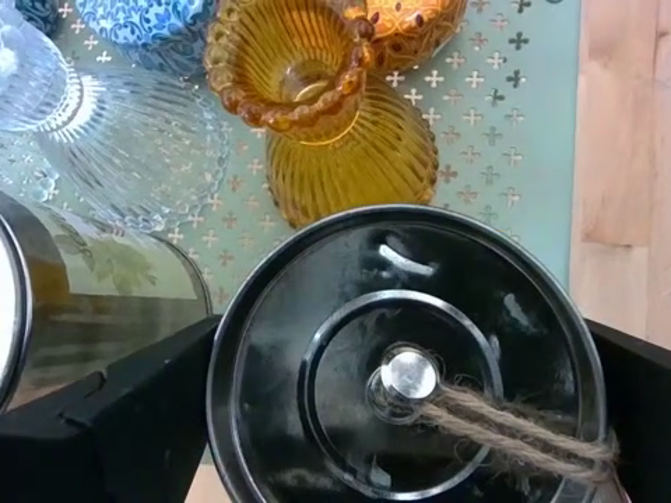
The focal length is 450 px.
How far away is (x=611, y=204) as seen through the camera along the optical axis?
1.086ft

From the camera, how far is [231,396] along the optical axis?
3.46 inches

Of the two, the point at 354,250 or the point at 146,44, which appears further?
the point at 146,44

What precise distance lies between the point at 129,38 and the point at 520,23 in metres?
0.151

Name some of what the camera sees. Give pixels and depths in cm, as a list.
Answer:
- amber holder (291, 63): 11.1 cm

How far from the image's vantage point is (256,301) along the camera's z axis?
8.9cm

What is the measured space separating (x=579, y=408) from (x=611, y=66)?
36.1 cm

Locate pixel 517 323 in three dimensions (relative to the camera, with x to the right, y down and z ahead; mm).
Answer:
(35, 14, 85)

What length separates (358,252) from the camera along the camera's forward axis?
8.9 cm

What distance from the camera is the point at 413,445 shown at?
85 mm

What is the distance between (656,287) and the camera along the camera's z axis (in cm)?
31.5

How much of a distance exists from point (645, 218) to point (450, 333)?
0.319 m

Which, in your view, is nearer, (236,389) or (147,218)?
(236,389)

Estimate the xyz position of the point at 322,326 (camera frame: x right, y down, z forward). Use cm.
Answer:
(-0.3, 1.5, 8.9)

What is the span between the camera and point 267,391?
89 mm

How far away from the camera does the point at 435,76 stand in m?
0.183

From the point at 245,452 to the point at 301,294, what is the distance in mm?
32

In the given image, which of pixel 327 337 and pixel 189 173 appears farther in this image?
pixel 189 173
